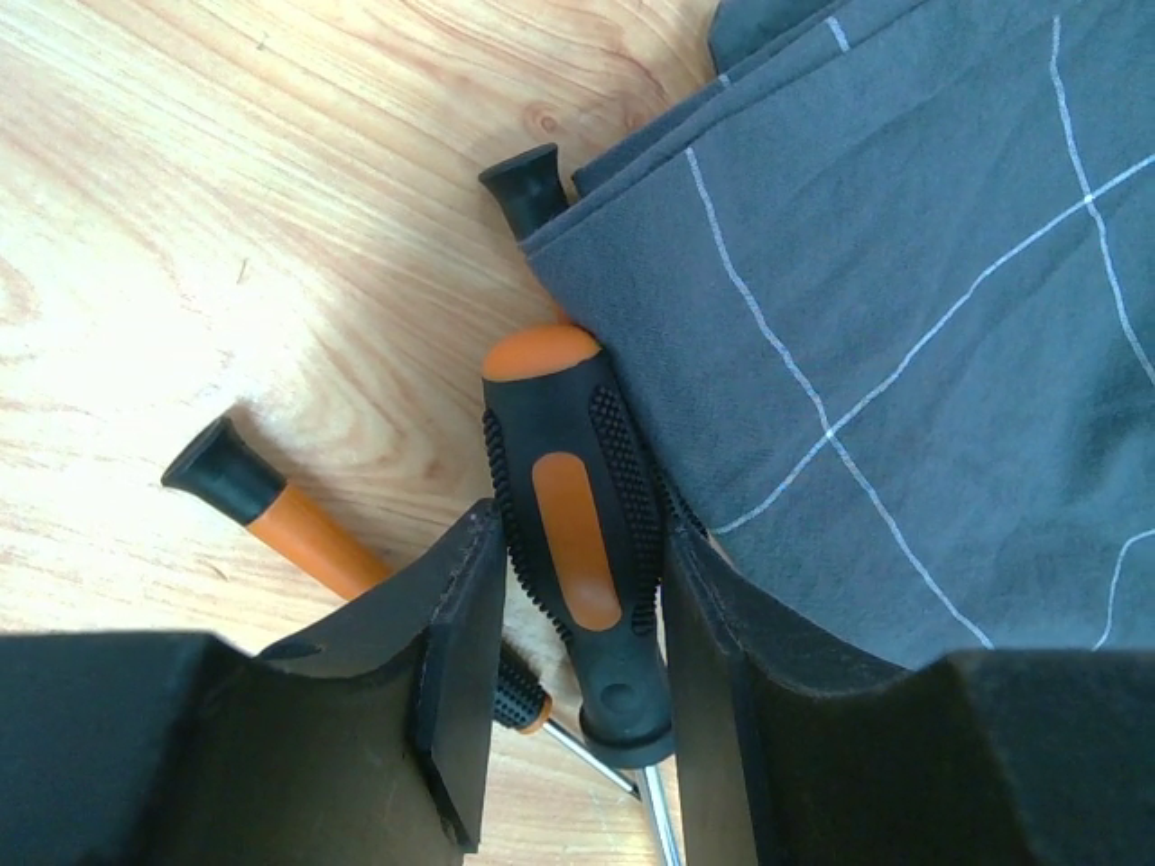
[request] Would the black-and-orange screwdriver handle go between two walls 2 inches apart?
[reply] Yes
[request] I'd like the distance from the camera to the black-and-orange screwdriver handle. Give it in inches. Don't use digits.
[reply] Five inches
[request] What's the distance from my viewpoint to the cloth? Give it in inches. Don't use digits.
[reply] Five inches
